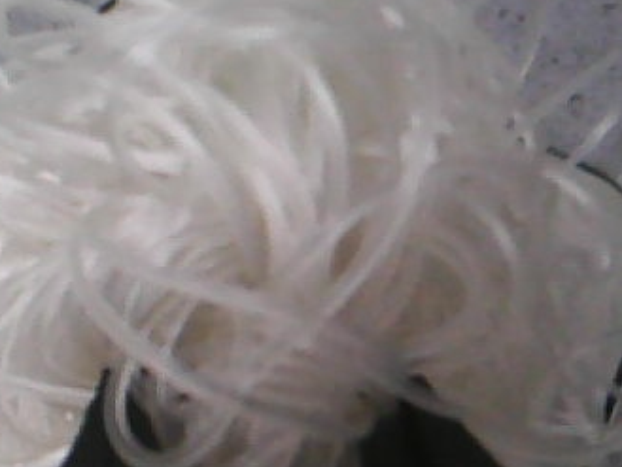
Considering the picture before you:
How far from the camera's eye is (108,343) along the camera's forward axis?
4.37 inches

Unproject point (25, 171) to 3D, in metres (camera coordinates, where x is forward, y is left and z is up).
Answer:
(0.120, 0.038, 0.008)

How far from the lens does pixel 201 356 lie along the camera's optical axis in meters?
0.107

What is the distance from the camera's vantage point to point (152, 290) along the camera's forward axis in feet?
0.357

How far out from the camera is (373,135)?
0.375ft

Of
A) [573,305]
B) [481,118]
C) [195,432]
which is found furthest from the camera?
[573,305]

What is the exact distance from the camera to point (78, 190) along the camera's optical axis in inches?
4.64

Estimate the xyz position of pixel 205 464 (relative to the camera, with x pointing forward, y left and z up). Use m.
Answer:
(0.099, 0.011, -0.024)

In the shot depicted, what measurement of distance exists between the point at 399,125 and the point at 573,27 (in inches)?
6.58

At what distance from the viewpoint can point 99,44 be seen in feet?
0.395

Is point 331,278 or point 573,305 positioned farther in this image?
point 573,305

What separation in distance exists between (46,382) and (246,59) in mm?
49

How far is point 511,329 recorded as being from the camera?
116 mm

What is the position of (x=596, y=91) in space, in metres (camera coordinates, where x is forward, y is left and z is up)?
(0.258, -0.077, 0.039)

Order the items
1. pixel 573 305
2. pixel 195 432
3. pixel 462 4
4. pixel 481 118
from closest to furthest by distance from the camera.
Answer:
pixel 195 432, pixel 481 118, pixel 573 305, pixel 462 4

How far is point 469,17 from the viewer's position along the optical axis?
25.9cm

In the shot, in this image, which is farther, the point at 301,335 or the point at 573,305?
the point at 573,305

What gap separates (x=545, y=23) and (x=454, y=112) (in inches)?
6.24

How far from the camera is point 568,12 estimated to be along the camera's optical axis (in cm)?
26.5

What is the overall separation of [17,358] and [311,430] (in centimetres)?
4.4

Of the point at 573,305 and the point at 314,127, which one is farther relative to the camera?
the point at 573,305
